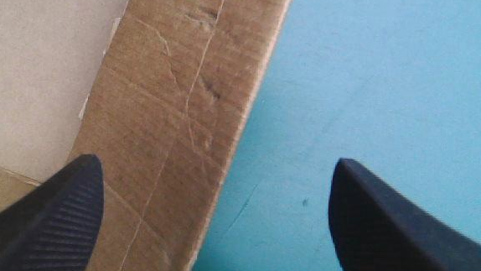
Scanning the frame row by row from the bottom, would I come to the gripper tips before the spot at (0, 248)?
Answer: No.
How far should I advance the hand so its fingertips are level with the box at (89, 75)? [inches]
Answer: Something like 5.4 in.
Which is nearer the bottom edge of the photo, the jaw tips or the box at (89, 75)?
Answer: The jaw tips are nearer the bottom of the photo than the box at (89, 75).
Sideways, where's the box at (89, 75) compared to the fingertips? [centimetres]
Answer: Close to 7.8 cm left.
